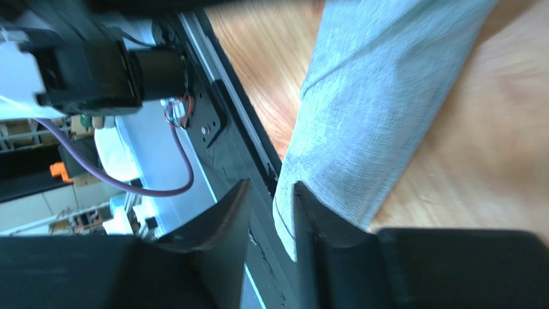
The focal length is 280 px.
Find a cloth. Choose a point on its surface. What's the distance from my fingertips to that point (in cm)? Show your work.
Where the fingertips would meet: at (269, 185), depth ≈ 14.9 cm
Cloth: at (393, 46), depth ≈ 13.6 cm
Ahead = object depth − fingertip depth = 13.6 − 14.9 = -1.3 cm
Right of the fingertips ≈ 6.1 cm
Down from the fingertips ≈ -7.0 cm
Straight-line distance = √(ahead² + right² + down²) = √((-1.3)² + 6.1² + (-7.0)²) = 9.4 cm
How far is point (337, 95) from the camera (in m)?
0.17
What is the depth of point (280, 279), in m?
0.31
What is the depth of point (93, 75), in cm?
25.4
